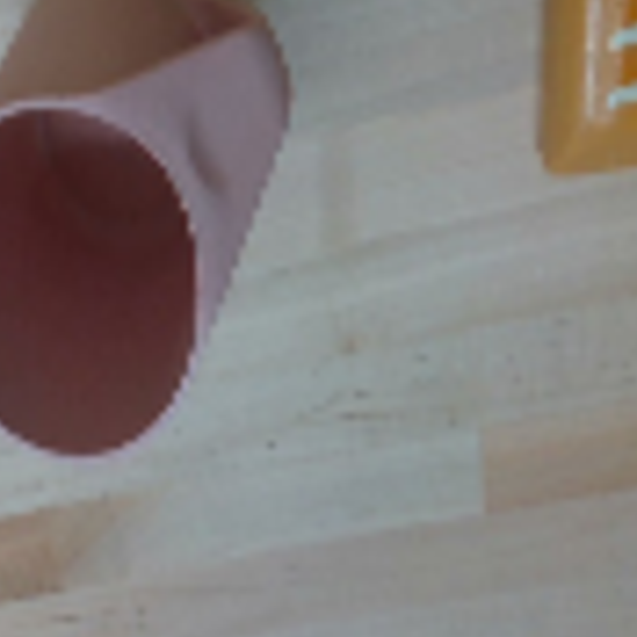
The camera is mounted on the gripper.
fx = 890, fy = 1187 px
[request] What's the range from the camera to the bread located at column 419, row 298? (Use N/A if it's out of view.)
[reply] N/A
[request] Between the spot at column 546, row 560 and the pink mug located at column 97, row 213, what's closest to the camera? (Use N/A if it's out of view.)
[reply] the pink mug located at column 97, row 213
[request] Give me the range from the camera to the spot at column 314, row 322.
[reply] 38.4 centimeters
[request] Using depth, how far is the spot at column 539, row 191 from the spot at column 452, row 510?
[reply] 11.9 centimeters
